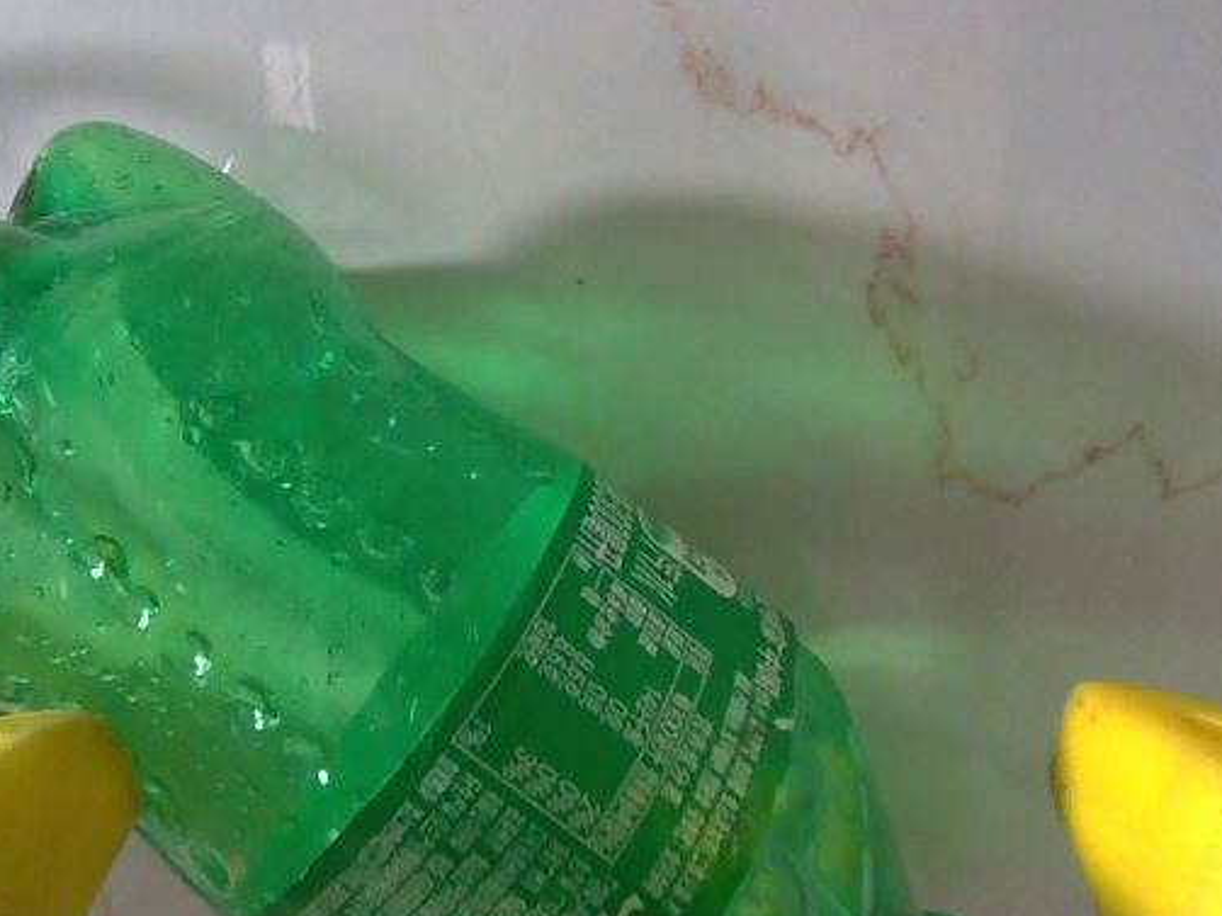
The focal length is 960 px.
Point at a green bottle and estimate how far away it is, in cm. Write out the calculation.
Position in the image: (341, 625)
Opposite edges: (204, 894), (524, 430)
Size in the image = √((524 − 204)² + (894 − 430)²) = 564 px
True size ≈ 4.9 cm
Depth = focal length × true size / size in the image = 960 × 4.9 / 564 = 8.3 cm
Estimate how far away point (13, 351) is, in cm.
7.6
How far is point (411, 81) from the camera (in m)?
0.121
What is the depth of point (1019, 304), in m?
0.120
